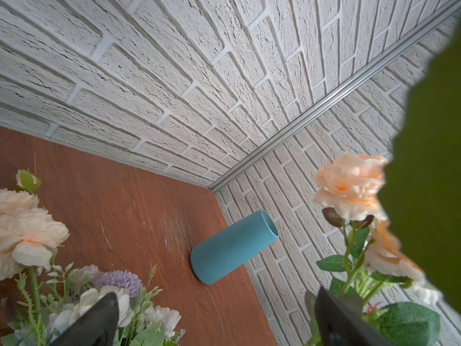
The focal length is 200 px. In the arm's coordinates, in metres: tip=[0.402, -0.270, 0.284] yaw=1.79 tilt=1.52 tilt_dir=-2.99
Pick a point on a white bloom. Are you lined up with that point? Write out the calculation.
White bloom: pixel (22, 238)
Spot straight below the gripper: (216, 301)
Offset right in the image ≈ -0.091 m
Offset up in the image ≈ 0.107 m
Image right, in the arm's axes = (cos(yaw), sin(yaw)) = (cos(1.79), sin(1.79)) = (-0.217, 0.976)
Image up, in the arm's axes = (-sin(yaw), cos(yaw)) = (-0.976, -0.217)
Move = offset right × image right + offset up × image up = -0.091 × (-0.217, 0.976) + 0.107 × (-0.976, -0.217) = (-0.085, -0.112) m
Goal = tip + move = (0.402, -0.270) + (-0.085, -0.112) = (0.317, -0.382) m
Length of the move = √((-0.085)² + (-0.112)²) = 0.141 m
Lined up (within 0.02 m)? 0.141 ≥ 0.02, so no
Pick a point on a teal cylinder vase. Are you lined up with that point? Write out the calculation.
Teal cylinder vase: pixel (220, 254)
Spot straight below the gripper: (216, 301)
Offset right in the image ≈ 0.212 m
Offset up in the image ≈ 0.264 m
Image right, in the arm's axes = (cos(yaw), sin(yaw)) = (cos(1.79), sin(1.79)) = (-0.217, 0.976)
Image up, in the arm's axes = (-sin(yaw), cos(yaw)) = (-0.976, -0.217)
Move = offset right × image right + offset up × image up = 0.212 × (-0.217, 0.976) + 0.264 × (-0.976, -0.217) = (-0.304, 0.150) m
Goal = tip + move = (0.402, -0.270) + (-0.304, 0.150) = (0.098, -0.120) m
Length of the move = √((-0.304)² + 0.150²) = 0.339 m
Lined up (within 0.02 m)? 0.339 ≥ 0.02, so no
